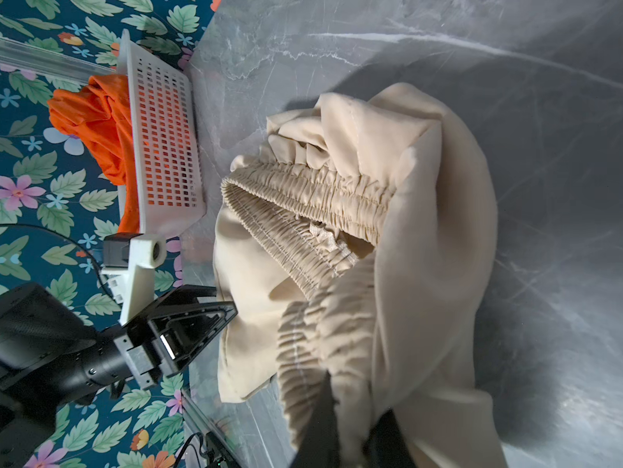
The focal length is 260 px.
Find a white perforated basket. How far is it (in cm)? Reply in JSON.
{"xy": [165, 148], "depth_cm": 46.0}
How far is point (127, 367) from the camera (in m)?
0.27
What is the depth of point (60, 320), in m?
0.26
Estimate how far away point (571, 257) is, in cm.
13.4
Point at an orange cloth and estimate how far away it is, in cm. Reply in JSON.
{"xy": [90, 114], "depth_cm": 45.3}
